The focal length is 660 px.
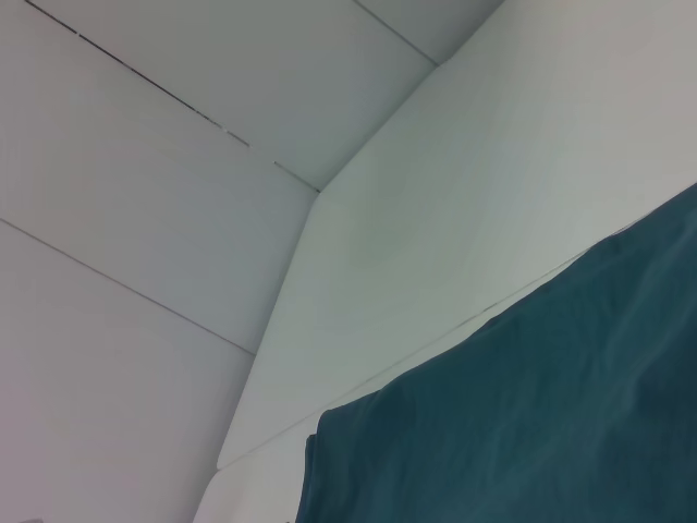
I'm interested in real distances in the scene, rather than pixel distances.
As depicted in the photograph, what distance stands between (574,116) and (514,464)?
323 mm

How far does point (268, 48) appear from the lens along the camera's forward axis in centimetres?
111.3

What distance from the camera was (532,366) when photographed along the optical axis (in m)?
0.448

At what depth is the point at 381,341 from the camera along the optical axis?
689mm

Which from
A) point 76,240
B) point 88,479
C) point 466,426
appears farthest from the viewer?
point 76,240

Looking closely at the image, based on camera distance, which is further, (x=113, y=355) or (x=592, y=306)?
(x=113, y=355)

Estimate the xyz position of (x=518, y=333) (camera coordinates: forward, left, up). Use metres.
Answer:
(0.480, -0.119, -0.051)

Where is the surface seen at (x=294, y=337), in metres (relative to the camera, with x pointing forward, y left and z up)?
(0.972, 0.089, -0.108)

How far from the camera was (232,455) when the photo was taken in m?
0.927

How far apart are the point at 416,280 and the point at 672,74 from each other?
308mm

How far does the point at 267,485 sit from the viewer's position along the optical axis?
2.490 ft

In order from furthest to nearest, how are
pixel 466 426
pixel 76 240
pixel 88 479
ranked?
pixel 76 240
pixel 88 479
pixel 466 426

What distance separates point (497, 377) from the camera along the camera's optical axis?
477mm

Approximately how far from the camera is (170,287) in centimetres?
109.9

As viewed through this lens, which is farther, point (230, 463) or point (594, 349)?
point (230, 463)

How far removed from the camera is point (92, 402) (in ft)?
3.133

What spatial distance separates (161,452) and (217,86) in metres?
0.641

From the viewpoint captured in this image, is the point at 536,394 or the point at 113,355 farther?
the point at 113,355

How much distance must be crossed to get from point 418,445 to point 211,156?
2.848 ft

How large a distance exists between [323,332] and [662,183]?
0.515 m

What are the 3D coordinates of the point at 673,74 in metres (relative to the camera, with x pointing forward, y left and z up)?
(0.489, -0.234, 0.139)

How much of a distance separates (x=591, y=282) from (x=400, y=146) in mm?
614

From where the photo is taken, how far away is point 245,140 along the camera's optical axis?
1.290 metres
